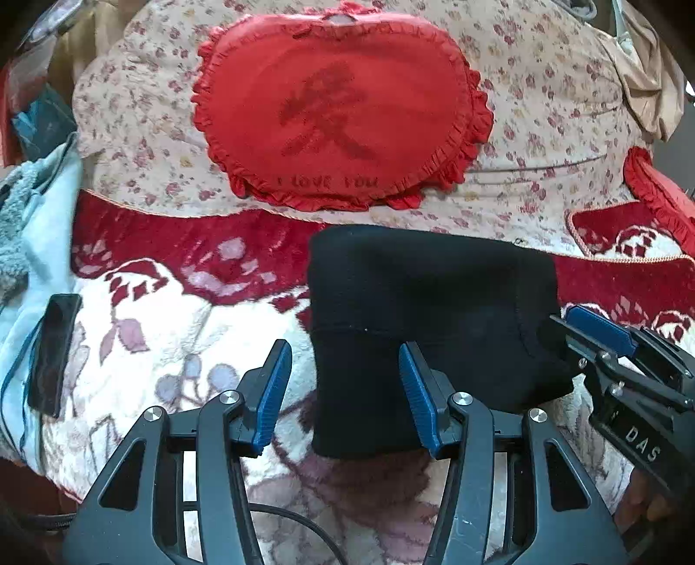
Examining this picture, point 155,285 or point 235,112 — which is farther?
point 235,112

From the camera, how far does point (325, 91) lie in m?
0.254

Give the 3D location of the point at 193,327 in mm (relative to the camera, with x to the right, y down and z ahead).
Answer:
(-123, 35, 192)

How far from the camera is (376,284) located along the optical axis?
0.509 feet

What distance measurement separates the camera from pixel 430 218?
365mm

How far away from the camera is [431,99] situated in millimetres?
264

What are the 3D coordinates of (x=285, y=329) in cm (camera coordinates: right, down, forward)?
(-4.6, 3.5, 20.2)

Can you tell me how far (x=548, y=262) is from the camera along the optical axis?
172 millimetres

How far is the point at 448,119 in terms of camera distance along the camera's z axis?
0.283 m

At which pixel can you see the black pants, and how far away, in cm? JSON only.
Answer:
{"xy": [426, 313], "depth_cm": 15.6}

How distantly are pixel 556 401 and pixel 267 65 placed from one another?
1.527 feet

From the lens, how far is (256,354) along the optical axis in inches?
7.48

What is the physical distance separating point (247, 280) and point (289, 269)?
4.1cm

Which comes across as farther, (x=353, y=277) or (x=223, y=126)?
(x=223, y=126)

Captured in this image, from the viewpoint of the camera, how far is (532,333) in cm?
15.0

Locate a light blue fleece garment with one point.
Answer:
(26, 244)

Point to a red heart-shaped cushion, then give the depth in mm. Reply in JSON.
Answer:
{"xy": [339, 117], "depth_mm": 275}

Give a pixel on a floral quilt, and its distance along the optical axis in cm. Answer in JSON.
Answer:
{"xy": [543, 131], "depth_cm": 35.0}

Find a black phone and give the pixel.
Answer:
(54, 352)

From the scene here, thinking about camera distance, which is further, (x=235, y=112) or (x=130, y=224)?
(x=130, y=224)

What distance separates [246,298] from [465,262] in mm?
176

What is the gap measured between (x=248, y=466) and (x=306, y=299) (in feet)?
0.460
